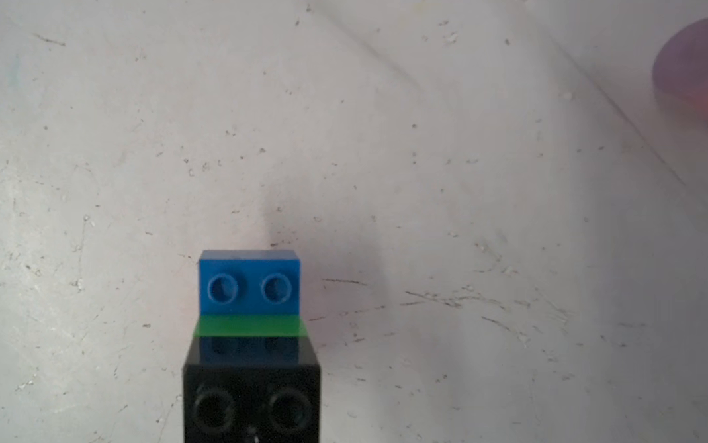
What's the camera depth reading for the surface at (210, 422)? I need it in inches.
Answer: It's about 3.6 inches away.
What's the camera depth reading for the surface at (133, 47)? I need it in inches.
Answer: It's about 6.7 inches away.
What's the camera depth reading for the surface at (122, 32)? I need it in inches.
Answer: It's about 6.6 inches away.
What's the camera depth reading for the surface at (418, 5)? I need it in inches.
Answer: It's about 7.8 inches away.
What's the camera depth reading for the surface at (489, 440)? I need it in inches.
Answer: It's about 8.8 inches away.
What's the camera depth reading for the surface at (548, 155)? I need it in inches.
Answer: It's about 8.5 inches away.
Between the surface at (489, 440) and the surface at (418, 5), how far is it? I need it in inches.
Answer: Around 7.1 inches, point to point.
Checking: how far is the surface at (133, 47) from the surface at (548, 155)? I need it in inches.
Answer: It comes to 7.0 inches.
